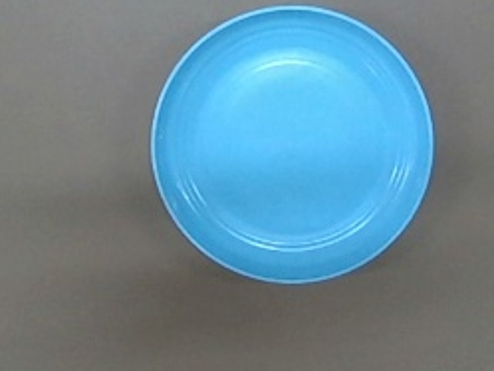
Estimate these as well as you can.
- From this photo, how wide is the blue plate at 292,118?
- 19.7 cm
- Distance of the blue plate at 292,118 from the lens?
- 55.9 cm
